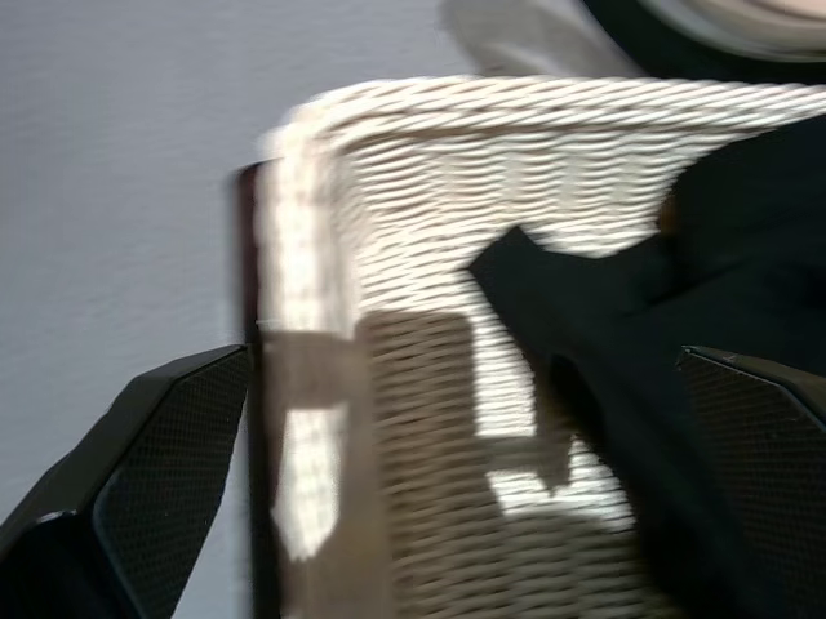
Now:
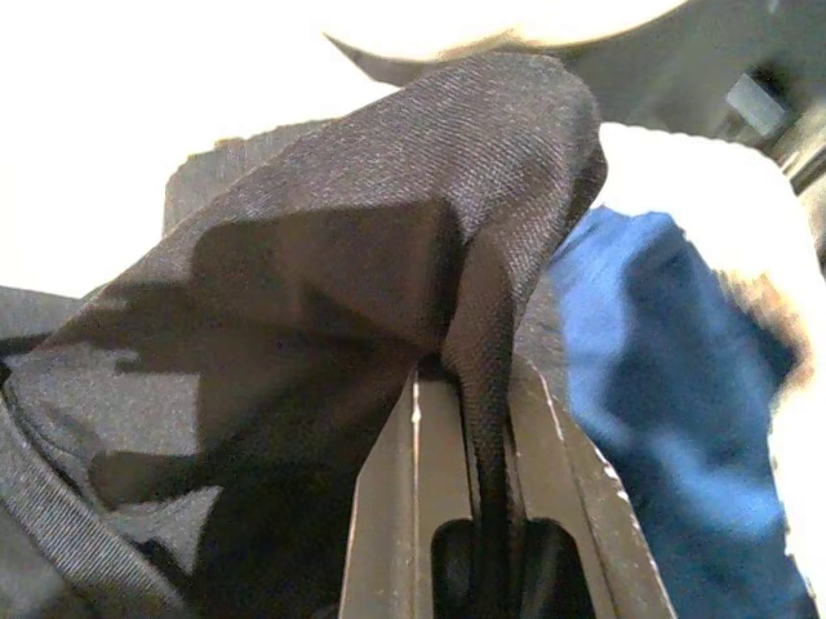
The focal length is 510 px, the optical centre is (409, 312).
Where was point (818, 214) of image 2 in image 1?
out of view
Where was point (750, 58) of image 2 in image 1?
out of view
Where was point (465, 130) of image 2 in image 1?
out of view
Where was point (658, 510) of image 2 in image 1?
out of view
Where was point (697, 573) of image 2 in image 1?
out of view
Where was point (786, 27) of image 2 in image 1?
out of view
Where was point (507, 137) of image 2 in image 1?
out of view
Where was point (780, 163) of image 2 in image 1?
out of view
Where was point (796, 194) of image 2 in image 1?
out of view
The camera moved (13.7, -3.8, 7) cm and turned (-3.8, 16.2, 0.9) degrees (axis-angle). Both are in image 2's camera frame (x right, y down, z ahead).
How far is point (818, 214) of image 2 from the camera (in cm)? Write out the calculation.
In image 1: out of view, so can't triangulate
Estimated depth ≈ 24.3 cm
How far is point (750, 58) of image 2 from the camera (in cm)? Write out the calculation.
In image 1: out of view, so can't triangulate
Estimated depth ≈ 19.5 cm
